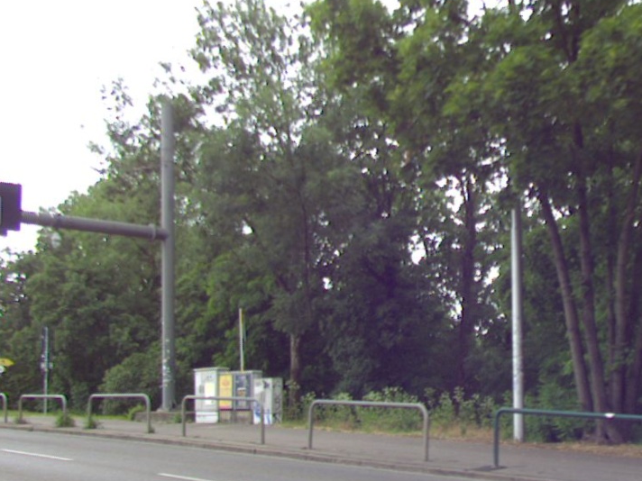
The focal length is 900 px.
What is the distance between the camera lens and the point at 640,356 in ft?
50.9

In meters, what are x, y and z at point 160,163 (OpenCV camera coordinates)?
(-4.95, -2.31, 29.71)

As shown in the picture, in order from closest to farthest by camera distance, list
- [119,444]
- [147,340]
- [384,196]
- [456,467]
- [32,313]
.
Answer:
[456,467] < [119,444] < [384,196] < [147,340] < [32,313]

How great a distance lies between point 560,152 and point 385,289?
2428 centimetres

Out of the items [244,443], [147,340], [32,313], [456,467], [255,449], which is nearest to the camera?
[456,467]

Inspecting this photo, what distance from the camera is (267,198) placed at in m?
26.8

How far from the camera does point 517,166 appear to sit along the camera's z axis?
15.5 m

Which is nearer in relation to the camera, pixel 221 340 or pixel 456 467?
pixel 456 467

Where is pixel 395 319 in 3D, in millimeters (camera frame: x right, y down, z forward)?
(3018, 3063, 35734)

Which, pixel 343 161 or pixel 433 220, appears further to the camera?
pixel 433 220

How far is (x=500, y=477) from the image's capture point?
39.6ft

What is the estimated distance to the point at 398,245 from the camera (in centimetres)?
3391

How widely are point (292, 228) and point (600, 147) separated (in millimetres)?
10093

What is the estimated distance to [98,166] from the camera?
102 feet

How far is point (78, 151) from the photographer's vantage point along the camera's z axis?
30.7 m

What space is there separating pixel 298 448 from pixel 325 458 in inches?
71.0

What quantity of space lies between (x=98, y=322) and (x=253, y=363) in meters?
8.52

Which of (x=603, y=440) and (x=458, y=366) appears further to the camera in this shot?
(x=458, y=366)

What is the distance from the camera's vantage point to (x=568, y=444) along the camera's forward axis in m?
16.7

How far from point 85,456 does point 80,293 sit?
2719cm

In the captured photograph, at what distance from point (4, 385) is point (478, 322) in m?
24.9

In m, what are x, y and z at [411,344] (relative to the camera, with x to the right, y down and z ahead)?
(4.11, 4.55, 40.13)

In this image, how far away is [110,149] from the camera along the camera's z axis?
1255 inches
